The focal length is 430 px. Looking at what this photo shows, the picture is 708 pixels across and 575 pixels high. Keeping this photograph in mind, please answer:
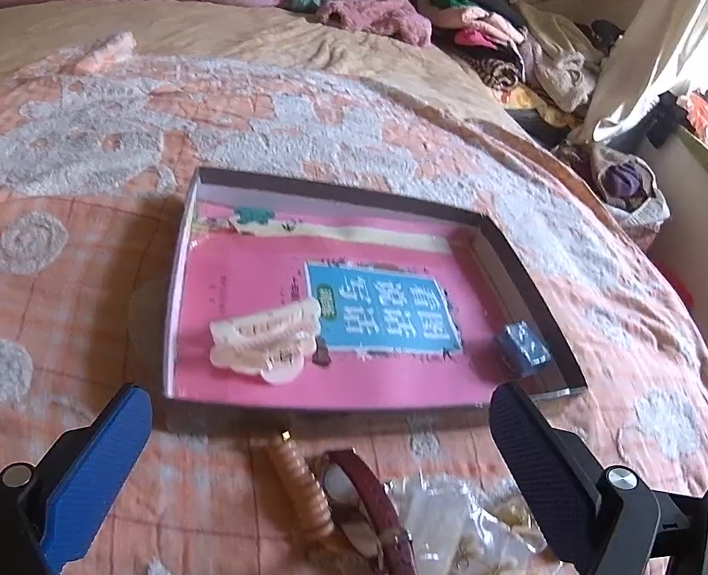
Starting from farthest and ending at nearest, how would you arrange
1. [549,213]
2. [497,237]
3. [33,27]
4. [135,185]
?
[33,27]
[549,213]
[497,237]
[135,185]

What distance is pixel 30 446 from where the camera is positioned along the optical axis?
0.171 m

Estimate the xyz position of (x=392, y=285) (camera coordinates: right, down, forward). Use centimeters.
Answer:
(3.2, -0.1, 35.7)

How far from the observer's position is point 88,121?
40.5 centimetres

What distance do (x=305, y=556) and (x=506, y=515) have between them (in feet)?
0.429

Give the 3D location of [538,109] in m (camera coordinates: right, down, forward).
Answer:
(0.799, -0.742, 1.588)

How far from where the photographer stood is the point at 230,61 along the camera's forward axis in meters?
0.678

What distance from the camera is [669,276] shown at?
1.480m

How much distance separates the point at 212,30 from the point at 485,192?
2.467 ft

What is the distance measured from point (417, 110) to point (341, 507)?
709 millimetres

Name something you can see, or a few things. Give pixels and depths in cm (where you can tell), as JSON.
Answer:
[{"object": "small blue box", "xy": [524, 348], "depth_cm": 32.2}, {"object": "shallow box", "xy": [504, 272], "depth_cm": 40.9}, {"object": "maroon-strapped watch", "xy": [378, 507], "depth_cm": 18.4}, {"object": "beaded bracelet", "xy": [301, 490]}]

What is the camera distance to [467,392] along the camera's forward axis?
30.5cm

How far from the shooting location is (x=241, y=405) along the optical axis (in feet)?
0.662

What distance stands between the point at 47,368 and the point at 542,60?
6.242 ft

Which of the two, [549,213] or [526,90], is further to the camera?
[526,90]

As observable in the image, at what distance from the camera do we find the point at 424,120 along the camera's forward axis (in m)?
0.737

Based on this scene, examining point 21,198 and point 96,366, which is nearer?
point 96,366

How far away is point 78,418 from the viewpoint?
0.194 meters
